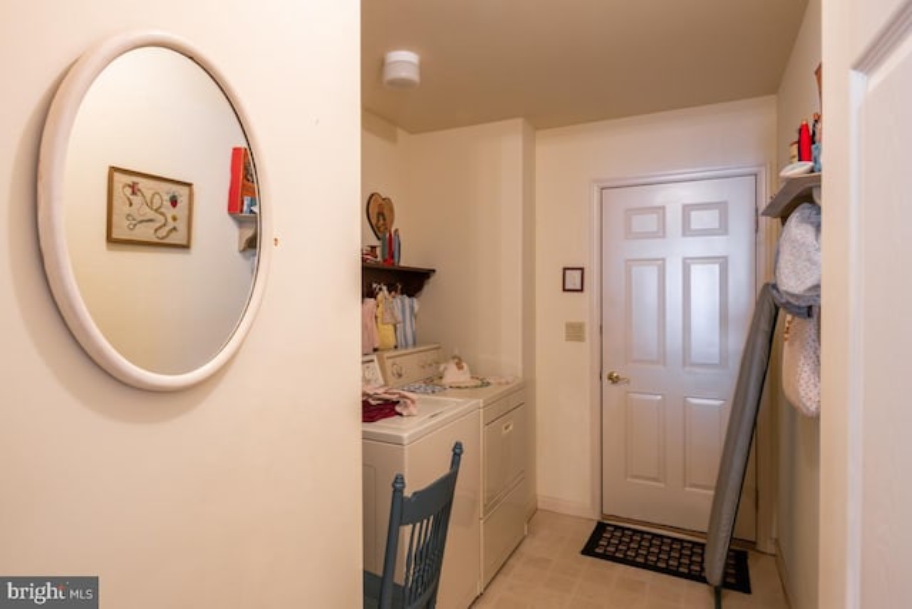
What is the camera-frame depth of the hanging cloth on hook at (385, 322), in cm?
287.9
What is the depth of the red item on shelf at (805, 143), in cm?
156.4
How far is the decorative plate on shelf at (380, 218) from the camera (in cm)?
304.5
